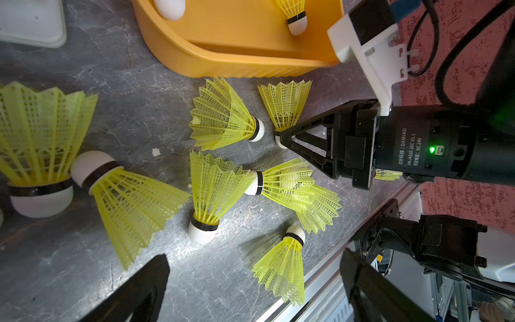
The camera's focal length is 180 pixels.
When adding a border on one side to centre the shuttlecock at pixel (136,201), which side is left without a border, left or right?
1: right
2: left
=> 1
If this photo were rotated 90 degrees counterclockwise, would the shuttlecock at pixel (136,201) end up nearer the bottom or top?
1: top
2: bottom
=> 2
